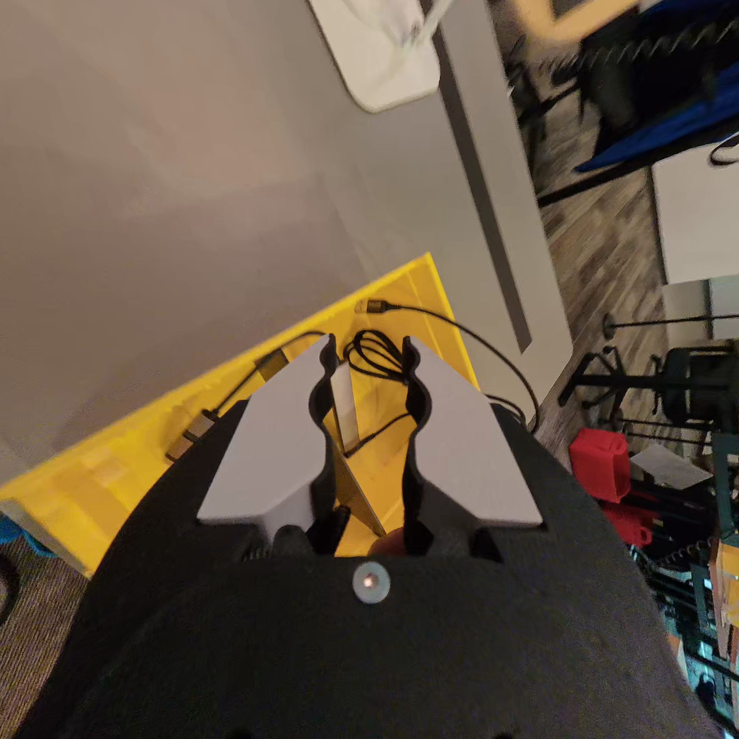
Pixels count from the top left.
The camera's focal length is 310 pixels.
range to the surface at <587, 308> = 2.47 meters
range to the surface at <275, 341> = 0.18 meters
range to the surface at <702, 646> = 2.93 meters
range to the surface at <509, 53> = 1.72 meters
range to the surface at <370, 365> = 0.33 meters
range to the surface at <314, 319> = 0.20 meters
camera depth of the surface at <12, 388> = 0.19 meters
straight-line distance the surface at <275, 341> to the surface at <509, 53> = 2.46 meters
